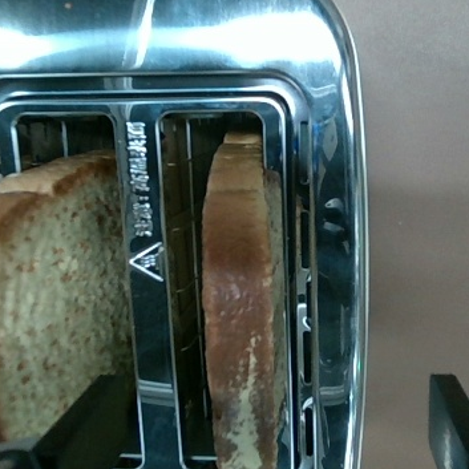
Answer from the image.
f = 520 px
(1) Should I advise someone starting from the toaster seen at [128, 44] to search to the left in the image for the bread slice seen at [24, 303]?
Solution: yes
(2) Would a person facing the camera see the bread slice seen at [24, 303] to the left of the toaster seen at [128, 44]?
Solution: no
